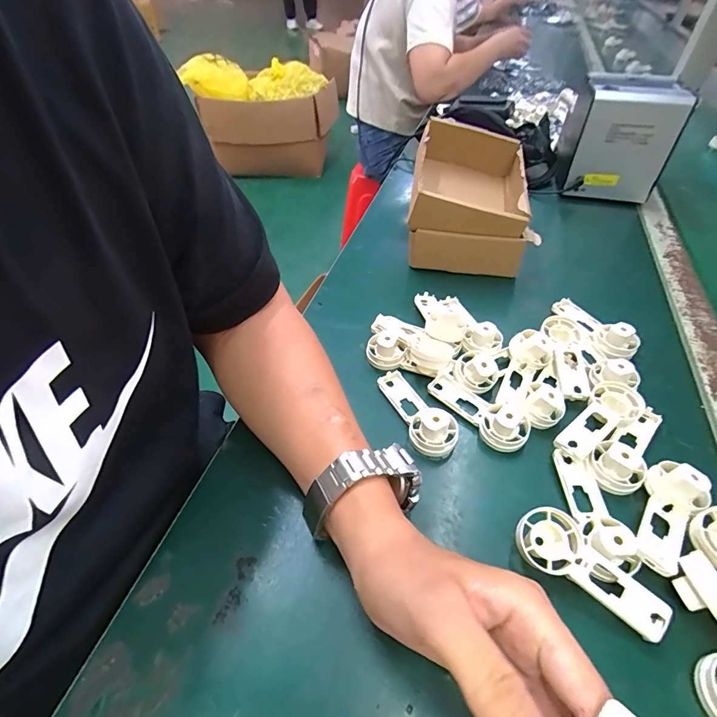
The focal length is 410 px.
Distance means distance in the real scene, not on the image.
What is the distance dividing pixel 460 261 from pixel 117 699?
488 mm

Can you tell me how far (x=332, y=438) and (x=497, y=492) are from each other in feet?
0.469

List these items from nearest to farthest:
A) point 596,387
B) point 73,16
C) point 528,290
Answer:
point 73,16 < point 596,387 < point 528,290

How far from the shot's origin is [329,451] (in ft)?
0.909

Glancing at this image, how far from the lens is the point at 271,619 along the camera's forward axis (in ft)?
0.858

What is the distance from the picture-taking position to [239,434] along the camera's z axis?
35.6cm

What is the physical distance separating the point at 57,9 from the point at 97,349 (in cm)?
15.5

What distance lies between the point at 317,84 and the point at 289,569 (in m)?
2.309

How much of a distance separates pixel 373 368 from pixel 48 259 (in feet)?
0.905

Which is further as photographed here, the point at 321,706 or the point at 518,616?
the point at 321,706

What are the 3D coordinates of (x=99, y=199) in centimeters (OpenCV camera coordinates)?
(-13.0, -8.0, 20.7)

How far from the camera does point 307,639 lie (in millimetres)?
255

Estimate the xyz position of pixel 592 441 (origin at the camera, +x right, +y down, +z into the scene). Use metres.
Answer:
(0.183, 0.064, 0.321)

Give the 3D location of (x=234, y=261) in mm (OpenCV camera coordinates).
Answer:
(-95, -74, 315)

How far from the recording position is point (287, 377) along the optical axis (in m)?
0.313

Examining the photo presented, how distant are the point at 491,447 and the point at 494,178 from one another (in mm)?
400

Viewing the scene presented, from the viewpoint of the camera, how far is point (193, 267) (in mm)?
278

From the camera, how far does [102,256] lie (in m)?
0.216

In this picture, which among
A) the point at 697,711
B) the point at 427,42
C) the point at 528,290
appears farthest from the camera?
the point at 427,42

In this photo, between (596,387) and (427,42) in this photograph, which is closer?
(596,387)

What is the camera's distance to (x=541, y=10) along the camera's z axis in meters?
1.980

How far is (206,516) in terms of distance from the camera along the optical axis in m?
0.311
